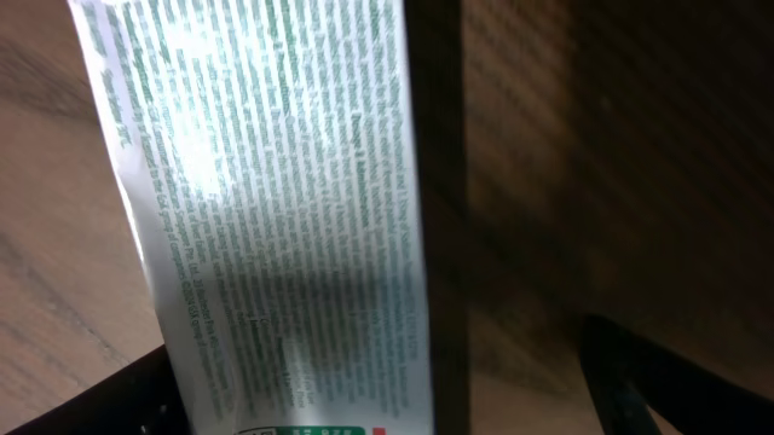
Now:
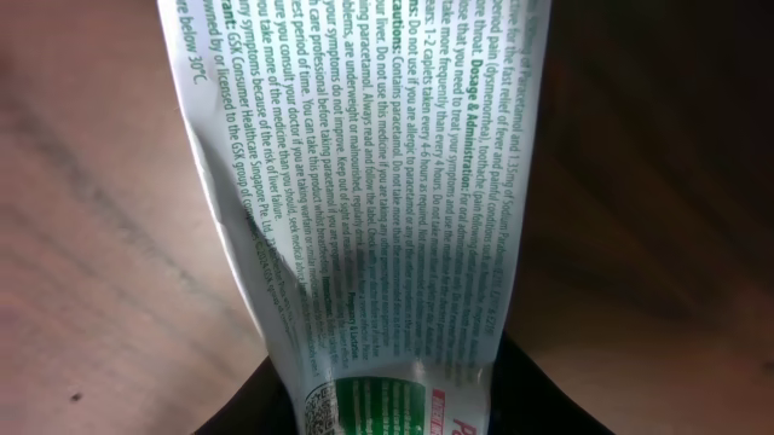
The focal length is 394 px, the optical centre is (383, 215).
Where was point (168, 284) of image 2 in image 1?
[91, 351]
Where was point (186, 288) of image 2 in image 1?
[107, 355]
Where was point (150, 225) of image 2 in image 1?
[75, 299]
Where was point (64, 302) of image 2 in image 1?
out of view
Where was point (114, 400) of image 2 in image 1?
out of view
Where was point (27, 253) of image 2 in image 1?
out of view
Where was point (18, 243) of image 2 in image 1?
out of view
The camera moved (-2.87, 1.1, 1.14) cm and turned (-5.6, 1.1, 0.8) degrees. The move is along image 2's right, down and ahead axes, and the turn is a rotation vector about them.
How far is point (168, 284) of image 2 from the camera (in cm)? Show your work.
Same point in image 1: (91, 351)
Lens distortion: small
Corrected for the turn = (91, 351) rotated by (5.6, -1.1, -0.8) degrees = (89, 315)
Parallax in x = 89 − 168 = -79 px
Pixels from centre = 89 − 383 = -294 px
Depth = (focal length × move right − pixels from centre × move ahead) / parallax = (394 × (-2.87) − (-294) × 1.14) / (-79) = (-1130.78 − (-335.16)) / (-79) = -795.62 / (-79) = 10.1 cm
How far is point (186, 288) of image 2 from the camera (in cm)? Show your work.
Same point in image 1: (107, 355)
Lens distortion: small
Corrected for the turn = (107, 355) rotated by (5.6, -1.1, -0.8) degrees = (106, 318)
Parallax in x = 106 − 186 = -80 px
Pixels from centre = 106 − 383 = -277 px
Depth = (focal length × move right − pixels from centre × move ahead) / parallax = (394 × (-2.87) − (-277) × 1.14) / (-80) = (-1130.78 − (-315.78)) / (-80) = -815 / (-80) = 10.2 cm
